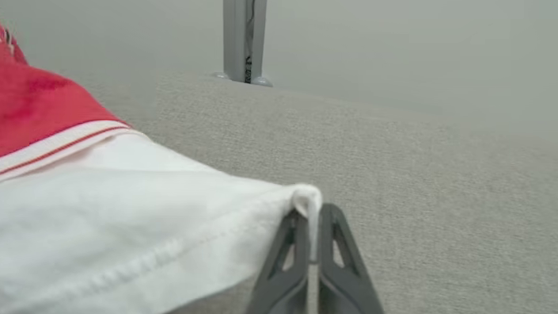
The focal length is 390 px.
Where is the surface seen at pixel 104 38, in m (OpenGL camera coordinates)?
(-0.288, 0.196, -0.681)

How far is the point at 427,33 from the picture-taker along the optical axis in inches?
23.85

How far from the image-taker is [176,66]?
69.2 centimetres

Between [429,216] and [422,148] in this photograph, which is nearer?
[429,216]

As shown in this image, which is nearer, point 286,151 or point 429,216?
point 429,216

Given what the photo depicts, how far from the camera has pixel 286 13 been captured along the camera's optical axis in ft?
2.063

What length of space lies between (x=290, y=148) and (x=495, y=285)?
16.3cm

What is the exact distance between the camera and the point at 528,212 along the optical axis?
0.887 feet

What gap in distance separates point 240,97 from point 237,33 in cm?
32.9

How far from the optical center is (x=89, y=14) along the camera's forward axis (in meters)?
0.662

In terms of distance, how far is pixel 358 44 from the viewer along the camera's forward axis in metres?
0.634

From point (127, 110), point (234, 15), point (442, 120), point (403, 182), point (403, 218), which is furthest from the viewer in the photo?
point (234, 15)

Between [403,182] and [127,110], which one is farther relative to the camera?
[127,110]

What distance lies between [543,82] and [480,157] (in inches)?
15.75

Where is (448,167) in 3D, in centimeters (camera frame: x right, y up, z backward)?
(13.6, -0.8, -30.4)

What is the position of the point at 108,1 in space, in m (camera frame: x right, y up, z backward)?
(-0.268, 0.243, -0.646)

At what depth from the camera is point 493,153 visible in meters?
0.343

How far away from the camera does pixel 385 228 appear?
232mm

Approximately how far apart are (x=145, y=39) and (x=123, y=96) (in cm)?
38.5

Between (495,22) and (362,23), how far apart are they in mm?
202

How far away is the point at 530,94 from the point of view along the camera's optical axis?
2.057 feet

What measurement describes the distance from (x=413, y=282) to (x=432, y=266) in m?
0.020

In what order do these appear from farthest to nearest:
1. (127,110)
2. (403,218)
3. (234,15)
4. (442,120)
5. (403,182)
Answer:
(234,15) → (442,120) → (127,110) → (403,182) → (403,218)
